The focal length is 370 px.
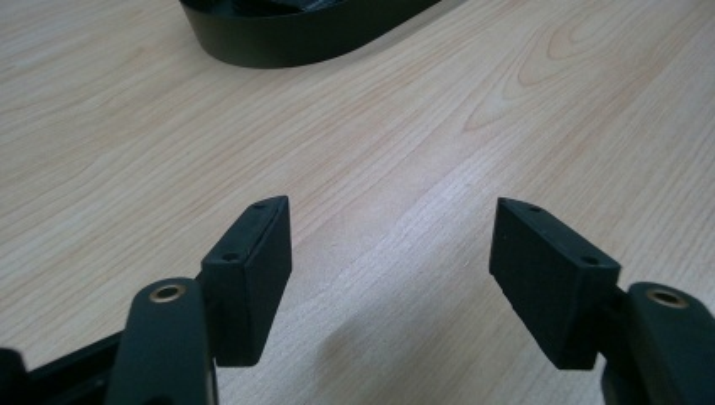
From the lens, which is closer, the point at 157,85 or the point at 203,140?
the point at 203,140

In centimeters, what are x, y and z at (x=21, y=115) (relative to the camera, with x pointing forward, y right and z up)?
(22.0, -20.4, 5.3)

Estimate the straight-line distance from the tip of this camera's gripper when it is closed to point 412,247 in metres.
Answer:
0.028

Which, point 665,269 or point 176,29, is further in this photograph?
point 176,29

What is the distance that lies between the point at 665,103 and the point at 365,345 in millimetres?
176

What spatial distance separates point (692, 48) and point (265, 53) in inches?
9.13

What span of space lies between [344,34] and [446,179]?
11.6cm

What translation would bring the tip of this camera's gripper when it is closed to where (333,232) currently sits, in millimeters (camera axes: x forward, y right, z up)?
(33, -19, -4)

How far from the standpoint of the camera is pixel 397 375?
0.366 feet

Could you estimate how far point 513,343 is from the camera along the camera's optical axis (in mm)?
114

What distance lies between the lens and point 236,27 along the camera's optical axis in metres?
0.205

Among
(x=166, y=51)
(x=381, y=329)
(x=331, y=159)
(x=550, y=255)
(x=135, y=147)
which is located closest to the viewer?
(x=550, y=255)

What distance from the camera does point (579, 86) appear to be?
0.603ft

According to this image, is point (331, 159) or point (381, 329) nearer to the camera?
point (381, 329)

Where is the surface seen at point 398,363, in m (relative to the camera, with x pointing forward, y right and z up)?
(0.114, 0.013, -0.050)

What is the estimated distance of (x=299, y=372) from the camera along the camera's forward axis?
11.5 centimetres

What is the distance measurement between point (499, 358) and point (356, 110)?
131mm

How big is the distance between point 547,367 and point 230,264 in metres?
0.098

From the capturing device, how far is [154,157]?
184 millimetres

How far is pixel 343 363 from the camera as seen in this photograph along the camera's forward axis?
4.54 inches

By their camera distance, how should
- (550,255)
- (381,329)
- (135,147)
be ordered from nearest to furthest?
(550,255) → (381,329) → (135,147)

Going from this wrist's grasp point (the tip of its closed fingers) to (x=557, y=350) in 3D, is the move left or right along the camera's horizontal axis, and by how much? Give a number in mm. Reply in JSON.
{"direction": "right", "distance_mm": 30}

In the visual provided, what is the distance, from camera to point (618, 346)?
0.064m

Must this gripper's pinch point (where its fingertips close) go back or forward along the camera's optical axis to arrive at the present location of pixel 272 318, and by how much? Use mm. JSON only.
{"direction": "back", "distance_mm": 28}

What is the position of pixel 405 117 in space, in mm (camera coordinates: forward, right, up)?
(183, 24, 43)

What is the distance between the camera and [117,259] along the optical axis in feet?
0.487

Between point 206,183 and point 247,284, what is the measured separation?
0.376 feet
